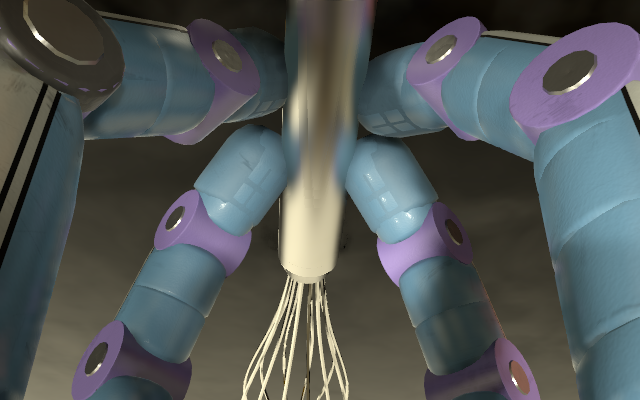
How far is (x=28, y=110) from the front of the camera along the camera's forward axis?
0.076 meters

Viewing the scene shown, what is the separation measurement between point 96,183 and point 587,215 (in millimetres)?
225

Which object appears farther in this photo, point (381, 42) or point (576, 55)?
point (381, 42)

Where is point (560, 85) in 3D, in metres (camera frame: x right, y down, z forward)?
(0.037, -0.018, 0.093)

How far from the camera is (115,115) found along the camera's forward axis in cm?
10.1

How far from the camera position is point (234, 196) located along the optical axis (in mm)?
163

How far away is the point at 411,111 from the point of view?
0.459ft

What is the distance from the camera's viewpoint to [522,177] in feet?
0.807

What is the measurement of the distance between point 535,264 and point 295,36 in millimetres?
203

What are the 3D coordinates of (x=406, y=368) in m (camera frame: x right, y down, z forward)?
(0.056, 0.108, 0.386)

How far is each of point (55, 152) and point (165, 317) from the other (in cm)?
8.3

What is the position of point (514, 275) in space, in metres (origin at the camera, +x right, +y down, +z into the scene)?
(0.097, 0.038, 0.301)

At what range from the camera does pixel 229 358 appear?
1.259ft

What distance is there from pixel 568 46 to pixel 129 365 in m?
0.117

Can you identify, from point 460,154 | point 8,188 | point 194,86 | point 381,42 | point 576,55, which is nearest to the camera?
point 8,188

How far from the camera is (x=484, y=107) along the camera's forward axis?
11.1 cm

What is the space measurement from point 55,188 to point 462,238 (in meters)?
0.120

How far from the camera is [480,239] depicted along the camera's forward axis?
0.279 meters

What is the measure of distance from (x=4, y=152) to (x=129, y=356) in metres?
0.087

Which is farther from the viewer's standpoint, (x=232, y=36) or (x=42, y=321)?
(x=232, y=36)

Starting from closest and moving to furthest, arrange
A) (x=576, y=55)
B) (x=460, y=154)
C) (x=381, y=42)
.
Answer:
(x=576, y=55) → (x=381, y=42) → (x=460, y=154)

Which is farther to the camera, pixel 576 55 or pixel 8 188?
pixel 576 55

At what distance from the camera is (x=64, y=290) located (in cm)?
32.7
